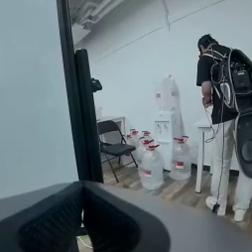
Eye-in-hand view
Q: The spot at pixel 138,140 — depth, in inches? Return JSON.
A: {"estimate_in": 97.7}
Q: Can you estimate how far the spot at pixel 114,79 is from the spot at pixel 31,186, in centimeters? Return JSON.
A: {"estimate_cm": 314.1}
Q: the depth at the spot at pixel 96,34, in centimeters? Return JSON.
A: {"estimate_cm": 325.9}
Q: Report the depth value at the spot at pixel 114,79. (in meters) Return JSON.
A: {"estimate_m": 3.151}
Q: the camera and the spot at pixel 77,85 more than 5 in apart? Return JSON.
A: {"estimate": true}
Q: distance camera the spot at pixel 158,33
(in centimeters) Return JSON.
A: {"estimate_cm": 236.1}
